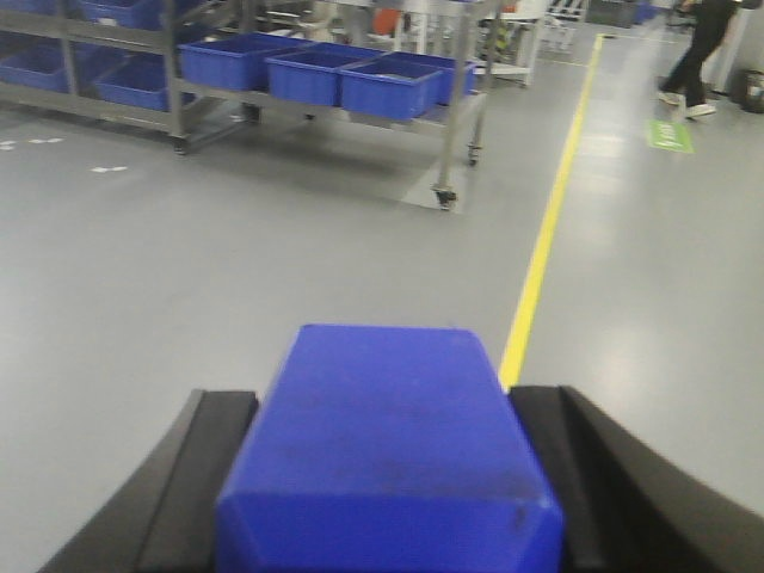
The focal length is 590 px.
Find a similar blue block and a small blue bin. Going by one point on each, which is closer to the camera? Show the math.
Similar blue block: at (386, 460), depth ≈ 8.2 cm
Small blue bin: at (136, 18), depth ≈ 288.1 cm
Compare the depths: 8.2 < 288.1
Answer: similar blue block
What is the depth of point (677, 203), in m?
2.789
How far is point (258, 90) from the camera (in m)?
2.768
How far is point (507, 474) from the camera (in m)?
0.079
